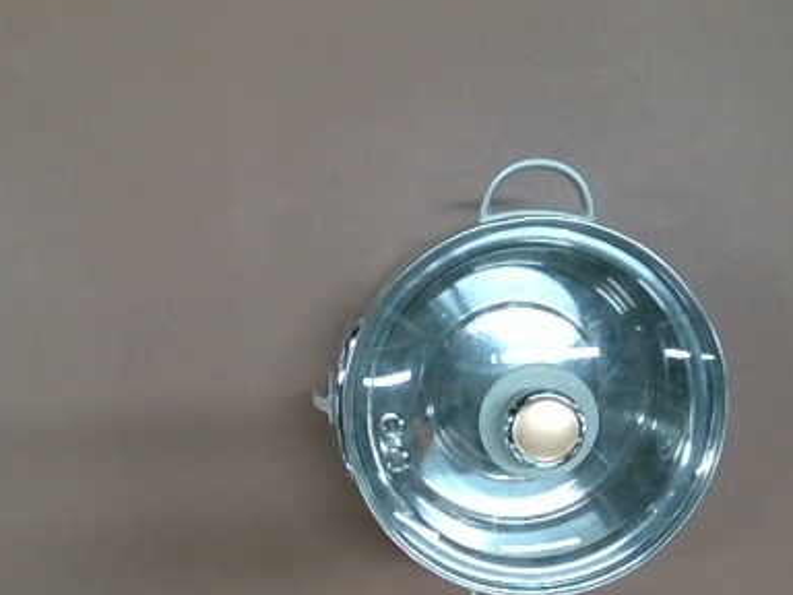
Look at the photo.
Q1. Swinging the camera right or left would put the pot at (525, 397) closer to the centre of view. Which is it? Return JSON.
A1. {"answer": "right"}

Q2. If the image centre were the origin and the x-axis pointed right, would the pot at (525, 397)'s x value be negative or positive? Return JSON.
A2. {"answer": "positive"}

